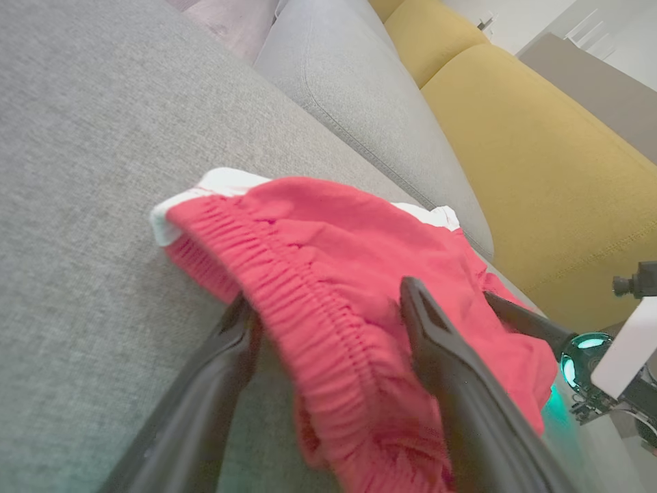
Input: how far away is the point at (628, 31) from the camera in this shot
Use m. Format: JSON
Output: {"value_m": 1.474}
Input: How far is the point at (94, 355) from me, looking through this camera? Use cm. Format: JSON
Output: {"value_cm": 8.5}
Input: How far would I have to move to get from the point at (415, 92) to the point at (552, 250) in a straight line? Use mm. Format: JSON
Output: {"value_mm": 640}
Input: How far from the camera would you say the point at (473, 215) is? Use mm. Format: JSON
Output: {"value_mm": 680}
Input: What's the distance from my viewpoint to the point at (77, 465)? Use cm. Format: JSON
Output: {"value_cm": 7.1}
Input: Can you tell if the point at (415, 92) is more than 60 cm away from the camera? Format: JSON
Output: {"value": true}
